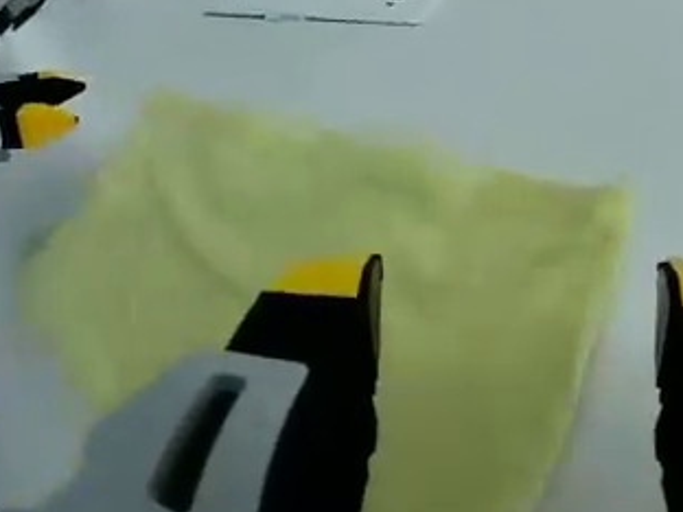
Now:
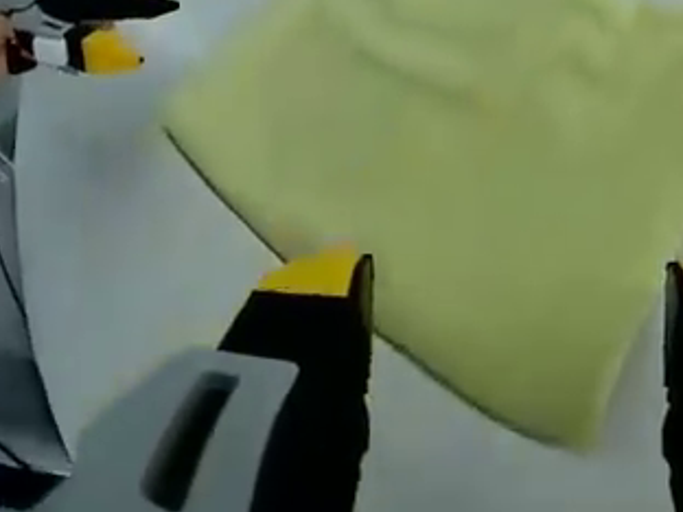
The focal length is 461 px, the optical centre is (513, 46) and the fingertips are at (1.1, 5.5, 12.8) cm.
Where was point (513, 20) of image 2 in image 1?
[331, 208]
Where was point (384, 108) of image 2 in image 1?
[203, 315]
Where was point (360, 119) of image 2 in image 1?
[185, 329]
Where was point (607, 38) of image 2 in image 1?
[432, 233]
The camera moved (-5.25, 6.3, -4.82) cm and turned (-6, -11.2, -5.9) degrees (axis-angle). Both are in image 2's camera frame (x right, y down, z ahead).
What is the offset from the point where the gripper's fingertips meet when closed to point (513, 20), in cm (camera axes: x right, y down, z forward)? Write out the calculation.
In image 1: (331, 208)
Lens distortion: too large to triangulate
Depth by eye ≈ 26.8 cm
Right of the camera = (x - centre x) * depth / focal length = (513 - 513) * 26.8 / 461 = 0.0 cm
Down from the camera = (y - centre y) * depth / focal length = (20 - 46) * 26.8 / 461 = -1.5 cm
From the fingertips = (right, down, depth) - fingertips = (0.0, -1.5, 26.8) - (1.1, 5.5, 12.8) = (-1.1, -7.0, 14.0) cm
Is that point where the fingertips would close? no
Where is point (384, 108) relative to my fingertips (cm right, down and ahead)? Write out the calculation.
In image 1: (203, 315)
Lens distortion: too large to triangulate
Depth by eye ≈ 23.8 cm
Right of the camera ≈ -6.9 cm
Down from the camera ≈ 3.3 cm
From the fingertips = (right, down, depth) - fingertips = (-6.9, 3.3, 23.8) - (1.1, 5.5, 12.8) = (-8.0, -2.2, 11.0) cm
Is that point where the fingertips would close? no
